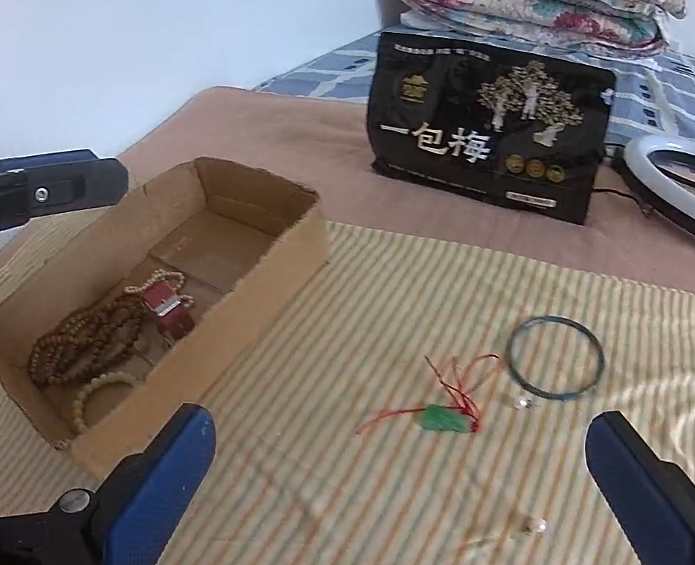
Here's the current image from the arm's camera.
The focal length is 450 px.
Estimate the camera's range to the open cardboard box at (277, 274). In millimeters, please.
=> The open cardboard box at (277, 274) lies at roughly 311 millimetres from the camera.
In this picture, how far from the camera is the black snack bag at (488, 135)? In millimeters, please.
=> Looking through the camera, the black snack bag at (488, 135) is about 391 millimetres away.
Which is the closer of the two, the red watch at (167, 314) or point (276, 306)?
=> Comparing how far the red watch at (167, 314) and point (276, 306) are from the camera, the nearer is the red watch at (167, 314).
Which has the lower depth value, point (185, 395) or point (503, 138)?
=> Measured from the camera, the closer of point (185, 395) and point (503, 138) is point (185, 395).
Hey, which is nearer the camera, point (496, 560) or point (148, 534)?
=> Weighing point (496, 560) against point (148, 534) for camera distance, the nearer is point (148, 534).
